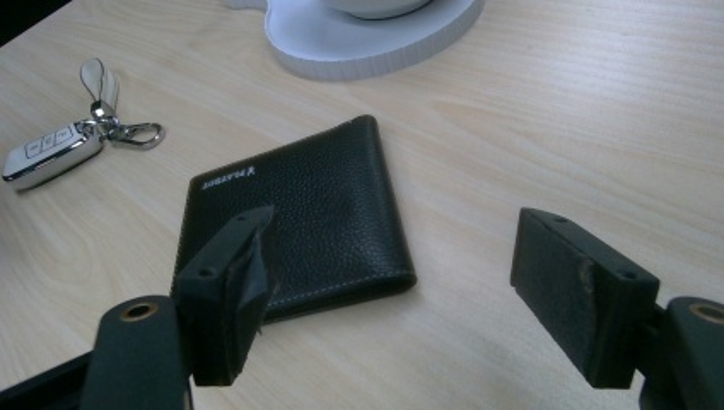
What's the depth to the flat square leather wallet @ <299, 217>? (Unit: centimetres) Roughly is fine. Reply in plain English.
In camera coordinates, the flat square leather wallet @ <299, 217> has a depth of 18 centimetres.

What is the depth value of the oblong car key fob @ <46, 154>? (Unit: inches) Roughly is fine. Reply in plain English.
Along the camera's viewing axis, the oblong car key fob @ <46, 154> is 10 inches out.

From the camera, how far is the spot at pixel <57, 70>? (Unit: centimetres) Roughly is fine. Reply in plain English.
Seen from the camera, the spot at pixel <57, 70> lies at a depth of 36 centimetres.

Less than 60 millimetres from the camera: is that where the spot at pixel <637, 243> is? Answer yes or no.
no

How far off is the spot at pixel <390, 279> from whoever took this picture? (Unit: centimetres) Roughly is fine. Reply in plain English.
From the viewpoint of this photo, the spot at pixel <390, 279> is 15 centimetres away.

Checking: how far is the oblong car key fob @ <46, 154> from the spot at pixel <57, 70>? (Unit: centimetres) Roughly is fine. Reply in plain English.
The segment joining the oblong car key fob @ <46, 154> and the spot at pixel <57, 70> has a length of 16 centimetres.

